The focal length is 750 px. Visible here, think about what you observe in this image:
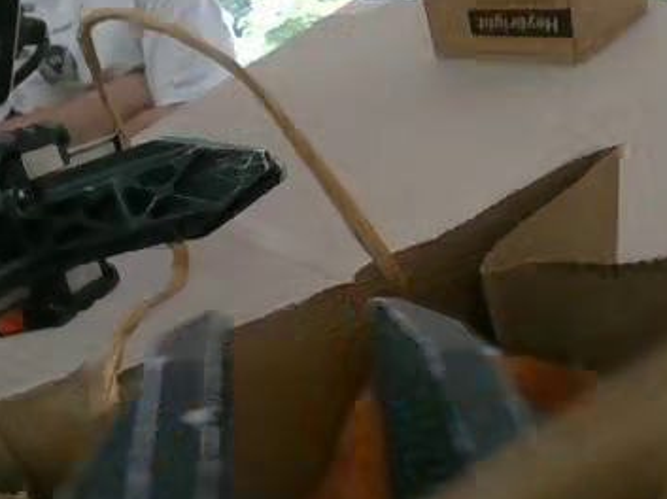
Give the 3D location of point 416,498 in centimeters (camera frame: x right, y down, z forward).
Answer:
(0.9, 2.7, 8.2)

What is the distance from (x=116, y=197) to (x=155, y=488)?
174 mm

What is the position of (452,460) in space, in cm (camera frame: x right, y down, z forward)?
(1.1, 2.1, 7.5)

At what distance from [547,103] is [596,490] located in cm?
48.1

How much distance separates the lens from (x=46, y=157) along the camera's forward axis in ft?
0.785

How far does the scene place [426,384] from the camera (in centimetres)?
8.3

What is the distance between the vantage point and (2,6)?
0.737ft

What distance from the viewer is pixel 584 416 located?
8.0cm

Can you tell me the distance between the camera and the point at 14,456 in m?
0.160

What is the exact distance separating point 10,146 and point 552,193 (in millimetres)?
163

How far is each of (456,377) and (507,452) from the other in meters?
0.011

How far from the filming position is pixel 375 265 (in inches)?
7.00

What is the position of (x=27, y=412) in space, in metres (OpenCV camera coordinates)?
(-0.068, 0.036, 0.157)

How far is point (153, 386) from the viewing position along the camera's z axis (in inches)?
3.02

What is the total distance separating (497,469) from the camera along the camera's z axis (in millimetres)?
71

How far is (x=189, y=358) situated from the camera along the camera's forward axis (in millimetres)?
82

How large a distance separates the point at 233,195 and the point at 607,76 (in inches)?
15.43
